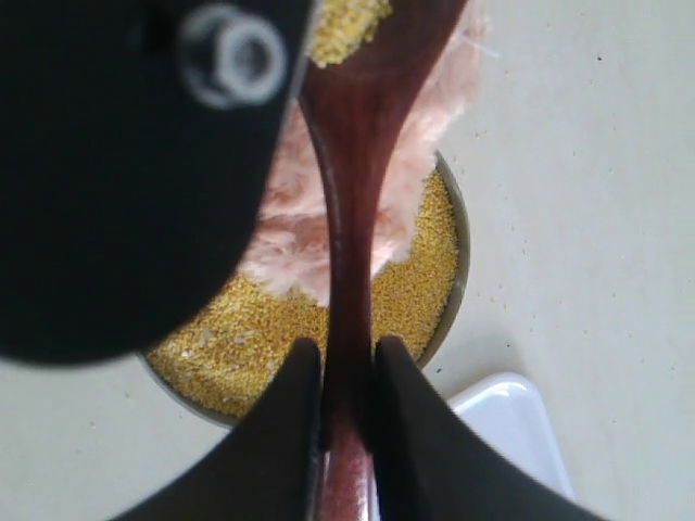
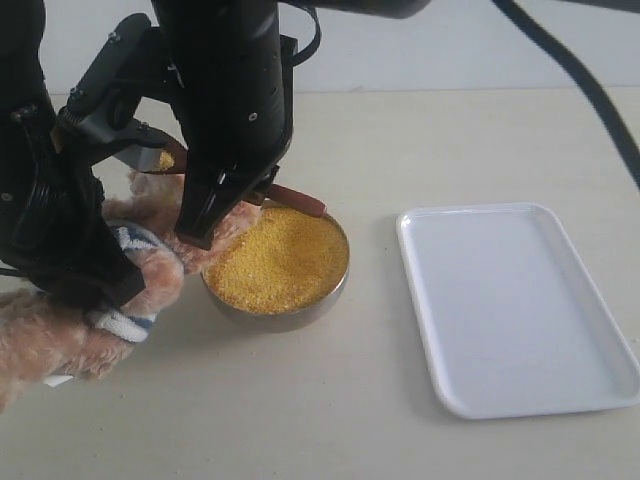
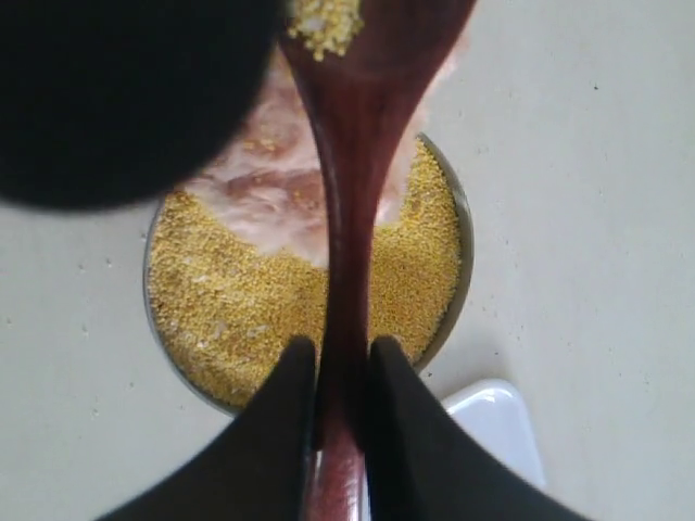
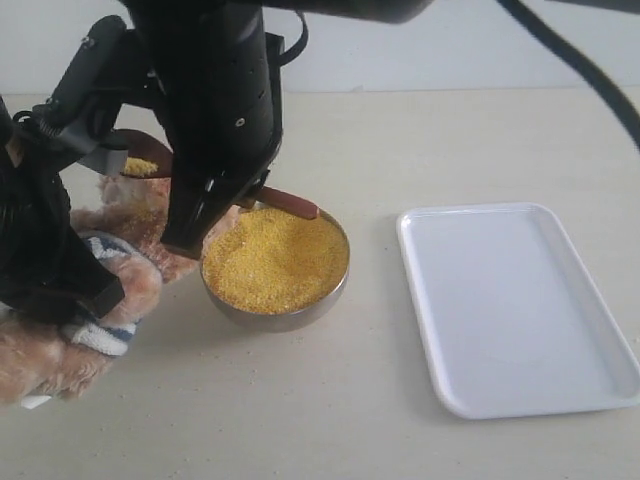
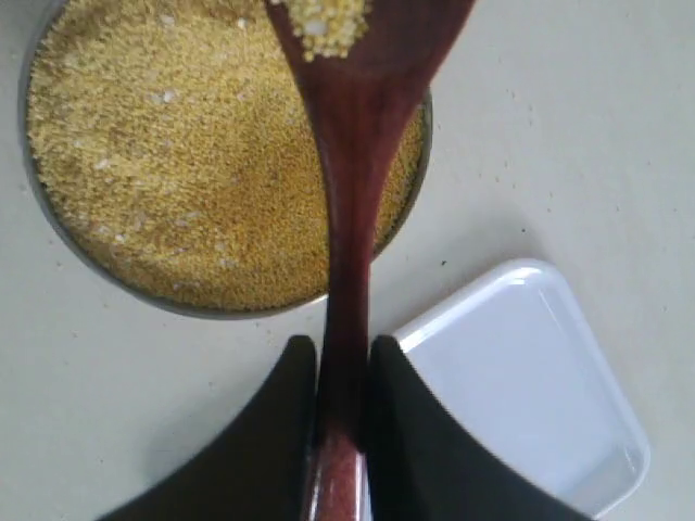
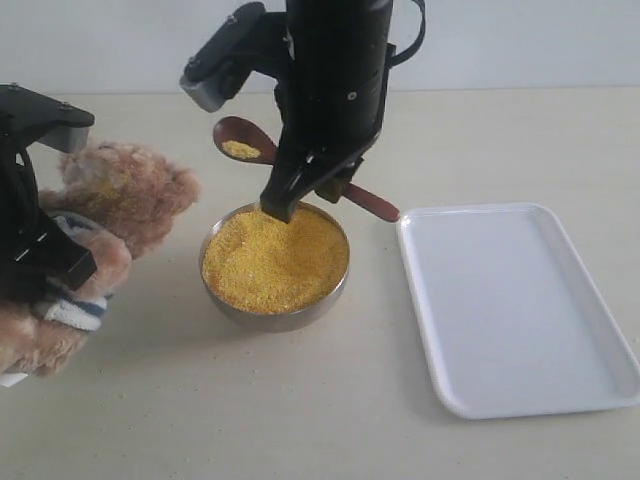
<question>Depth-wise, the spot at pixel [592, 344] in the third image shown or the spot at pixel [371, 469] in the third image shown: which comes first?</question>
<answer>The nearer one is the spot at pixel [371, 469] in the third image shown.</answer>
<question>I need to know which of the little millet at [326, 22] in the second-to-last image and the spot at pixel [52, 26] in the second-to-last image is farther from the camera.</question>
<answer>It's the spot at pixel [52, 26] in the second-to-last image.</answer>
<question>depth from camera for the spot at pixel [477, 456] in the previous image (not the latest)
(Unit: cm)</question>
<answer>7.5 cm, roughly.</answer>
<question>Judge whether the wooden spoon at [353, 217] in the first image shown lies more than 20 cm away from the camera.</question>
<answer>nope</answer>
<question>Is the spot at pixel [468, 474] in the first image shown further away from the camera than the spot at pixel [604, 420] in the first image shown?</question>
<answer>nope</answer>
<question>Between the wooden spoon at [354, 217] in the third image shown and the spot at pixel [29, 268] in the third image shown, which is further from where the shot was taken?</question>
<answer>The spot at pixel [29, 268] in the third image shown, I'd say.</answer>
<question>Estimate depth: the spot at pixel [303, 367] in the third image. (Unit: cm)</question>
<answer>It's 10.2 cm away.</answer>
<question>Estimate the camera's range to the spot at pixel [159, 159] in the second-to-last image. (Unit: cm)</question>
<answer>The depth is 20.7 cm.</answer>
